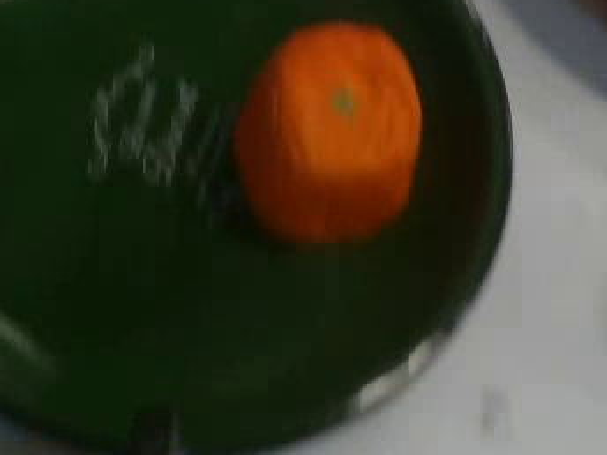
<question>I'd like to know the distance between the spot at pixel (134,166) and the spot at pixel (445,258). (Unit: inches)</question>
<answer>approximately 4.3 inches</answer>
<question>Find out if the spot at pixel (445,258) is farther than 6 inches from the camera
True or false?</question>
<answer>true</answer>
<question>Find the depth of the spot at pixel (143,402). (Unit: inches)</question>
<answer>approximately 12.8 inches</answer>
